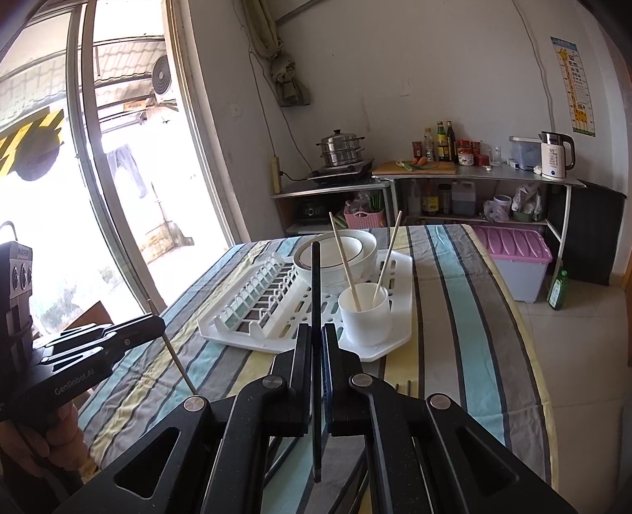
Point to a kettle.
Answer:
(554, 155)

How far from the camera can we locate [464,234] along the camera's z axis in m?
0.540

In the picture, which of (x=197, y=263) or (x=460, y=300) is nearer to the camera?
(x=460, y=300)

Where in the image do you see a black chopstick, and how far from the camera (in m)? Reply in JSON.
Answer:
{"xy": [316, 304], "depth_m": 0.129}

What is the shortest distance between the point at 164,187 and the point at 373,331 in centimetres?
326.2

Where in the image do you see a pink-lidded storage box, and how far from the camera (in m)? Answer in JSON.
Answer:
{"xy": [515, 255], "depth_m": 0.983}

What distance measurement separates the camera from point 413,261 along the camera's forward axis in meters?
0.493

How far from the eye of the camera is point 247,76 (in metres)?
1.224

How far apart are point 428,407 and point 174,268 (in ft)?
10.755

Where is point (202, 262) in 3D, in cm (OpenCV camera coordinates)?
(-129.5, 5.1, 267.2)

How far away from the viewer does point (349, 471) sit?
179 mm

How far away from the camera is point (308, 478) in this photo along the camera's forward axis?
179mm

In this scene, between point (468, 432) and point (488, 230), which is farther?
point (488, 230)

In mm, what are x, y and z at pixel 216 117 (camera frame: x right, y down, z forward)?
(-525, -746, 1113)

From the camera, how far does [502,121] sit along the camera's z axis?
41.04 inches

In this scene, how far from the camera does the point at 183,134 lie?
1191mm

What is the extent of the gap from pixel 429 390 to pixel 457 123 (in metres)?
1.557

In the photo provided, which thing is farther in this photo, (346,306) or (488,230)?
(488,230)

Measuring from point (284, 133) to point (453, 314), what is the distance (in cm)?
160.6

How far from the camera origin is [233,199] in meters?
1.313
